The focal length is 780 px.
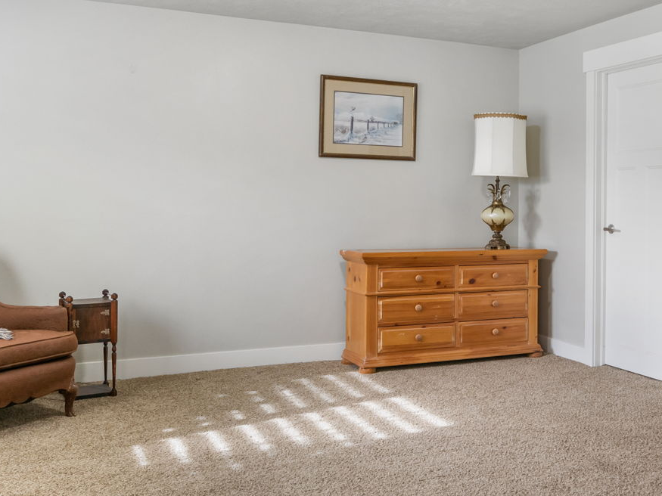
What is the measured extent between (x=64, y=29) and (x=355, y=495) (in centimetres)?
330

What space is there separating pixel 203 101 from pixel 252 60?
1.34 feet

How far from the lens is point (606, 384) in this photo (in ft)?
14.2

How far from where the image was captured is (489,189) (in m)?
5.66

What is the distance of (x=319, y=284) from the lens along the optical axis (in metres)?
5.36

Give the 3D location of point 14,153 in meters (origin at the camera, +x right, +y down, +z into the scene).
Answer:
(-1.71, -0.54, 4.82)

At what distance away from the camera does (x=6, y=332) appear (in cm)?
428

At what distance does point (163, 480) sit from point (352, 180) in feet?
8.72

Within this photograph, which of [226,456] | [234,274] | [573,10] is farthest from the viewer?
[234,274]

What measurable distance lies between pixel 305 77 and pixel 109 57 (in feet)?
3.81

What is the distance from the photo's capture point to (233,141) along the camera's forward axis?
5.15 meters

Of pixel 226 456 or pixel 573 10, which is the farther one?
pixel 573 10

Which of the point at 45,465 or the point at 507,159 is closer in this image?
the point at 45,465

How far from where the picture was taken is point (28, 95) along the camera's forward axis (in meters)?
4.83

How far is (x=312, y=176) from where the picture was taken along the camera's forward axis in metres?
5.32

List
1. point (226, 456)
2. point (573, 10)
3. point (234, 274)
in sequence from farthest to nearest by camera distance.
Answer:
point (234, 274) → point (573, 10) → point (226, 456)

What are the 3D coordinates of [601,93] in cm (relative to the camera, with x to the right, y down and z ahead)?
(174, -100, 475)

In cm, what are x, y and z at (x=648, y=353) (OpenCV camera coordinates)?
(192, 65, 445)

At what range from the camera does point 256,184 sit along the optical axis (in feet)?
17.1

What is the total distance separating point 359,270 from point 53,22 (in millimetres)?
2272

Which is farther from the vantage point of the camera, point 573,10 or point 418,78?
point 418,78

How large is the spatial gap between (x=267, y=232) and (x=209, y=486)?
235cm

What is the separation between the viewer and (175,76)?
503 centimetres
